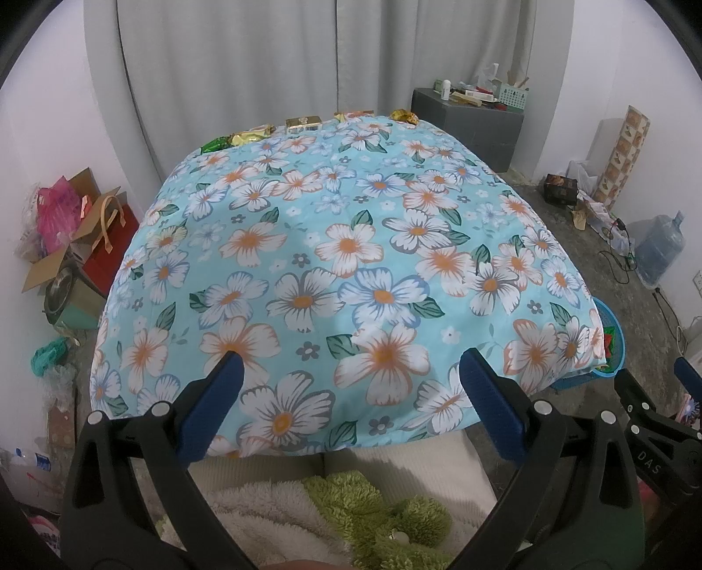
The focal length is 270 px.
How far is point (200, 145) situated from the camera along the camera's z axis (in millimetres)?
997

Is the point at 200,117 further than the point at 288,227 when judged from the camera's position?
Yes

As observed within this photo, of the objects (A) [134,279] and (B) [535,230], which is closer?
(A) [134,279]

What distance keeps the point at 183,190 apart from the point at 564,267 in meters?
0.543

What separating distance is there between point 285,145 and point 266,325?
347 millimetres

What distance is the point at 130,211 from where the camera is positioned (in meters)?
0.859

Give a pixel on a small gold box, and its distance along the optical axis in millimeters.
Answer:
(303, 122), 474 millimeters

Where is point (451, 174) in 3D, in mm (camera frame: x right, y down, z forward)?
(149, -160, 367)

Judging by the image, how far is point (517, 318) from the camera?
21.3 centimetres

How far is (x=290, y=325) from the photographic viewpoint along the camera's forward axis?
21.2 centimetres

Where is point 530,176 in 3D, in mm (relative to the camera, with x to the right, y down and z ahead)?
(1072, -629, 1286)

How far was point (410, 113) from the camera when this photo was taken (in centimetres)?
51.0

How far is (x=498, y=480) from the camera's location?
0.482 metres

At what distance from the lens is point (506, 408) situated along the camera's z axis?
64 millimetres

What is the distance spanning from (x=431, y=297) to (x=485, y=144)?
1.328 meters

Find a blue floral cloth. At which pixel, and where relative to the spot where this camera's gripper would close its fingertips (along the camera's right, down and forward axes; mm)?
(334,246), offset (-18, -69, 136)

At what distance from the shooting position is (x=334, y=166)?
370 millimetres

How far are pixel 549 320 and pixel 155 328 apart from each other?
380 mm

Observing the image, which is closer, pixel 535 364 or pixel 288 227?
pixel 535 364
